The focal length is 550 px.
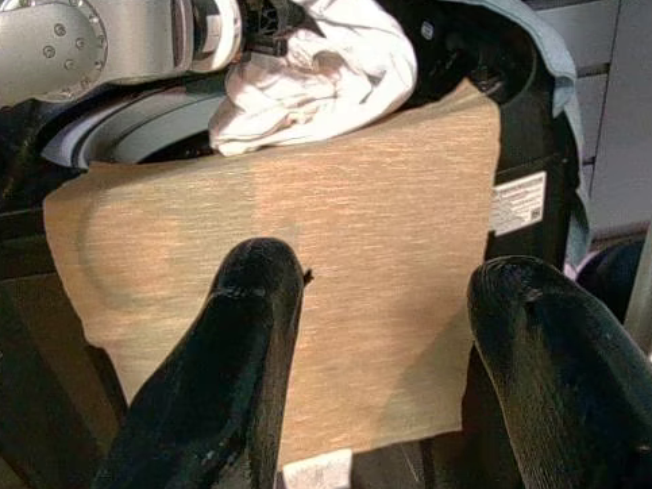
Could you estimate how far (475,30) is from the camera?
1.560 ft

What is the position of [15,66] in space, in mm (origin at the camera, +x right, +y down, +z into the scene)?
(-140, -80, 250)

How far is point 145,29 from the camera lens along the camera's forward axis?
29.2cm

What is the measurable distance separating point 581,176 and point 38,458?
0.570 meters

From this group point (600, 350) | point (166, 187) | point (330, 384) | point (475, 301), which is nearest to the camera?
point (600, 350)

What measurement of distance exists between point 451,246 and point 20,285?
33.3 cm

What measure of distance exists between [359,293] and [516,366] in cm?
36.1

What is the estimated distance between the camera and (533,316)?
7.6cm

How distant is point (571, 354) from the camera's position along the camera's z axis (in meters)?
0.068

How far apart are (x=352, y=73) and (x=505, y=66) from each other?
12.1 cm

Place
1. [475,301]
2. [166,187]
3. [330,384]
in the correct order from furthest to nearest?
1. [330,384]
2. [166,187]
3. [475,301]

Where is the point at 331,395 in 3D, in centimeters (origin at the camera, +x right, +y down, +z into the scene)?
(0.5, 13.4, 49.2)

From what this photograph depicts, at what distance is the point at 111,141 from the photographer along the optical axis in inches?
28.81

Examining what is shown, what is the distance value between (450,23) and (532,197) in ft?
0.650

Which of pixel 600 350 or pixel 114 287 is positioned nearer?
pixel 600 350

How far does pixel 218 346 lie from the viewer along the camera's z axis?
6.9 centimetres

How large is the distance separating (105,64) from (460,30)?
1.096 feet

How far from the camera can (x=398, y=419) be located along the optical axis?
0.525 m

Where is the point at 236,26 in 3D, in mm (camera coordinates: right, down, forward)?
(-56, -138, 345)

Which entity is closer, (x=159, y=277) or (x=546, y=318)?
(x=546, y=318)

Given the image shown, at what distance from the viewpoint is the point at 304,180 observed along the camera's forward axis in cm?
39.0

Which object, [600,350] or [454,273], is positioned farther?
[454,273]

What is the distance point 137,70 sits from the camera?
0.980ft
